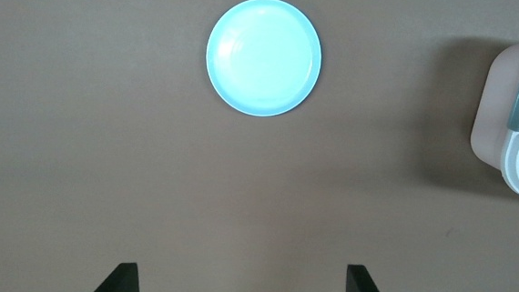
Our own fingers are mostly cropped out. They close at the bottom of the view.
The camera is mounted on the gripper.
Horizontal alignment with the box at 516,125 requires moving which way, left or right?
right
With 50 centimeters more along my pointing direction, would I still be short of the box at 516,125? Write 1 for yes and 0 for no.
0
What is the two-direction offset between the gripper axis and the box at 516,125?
32.9 centimeters right; 7.1 centimeters up
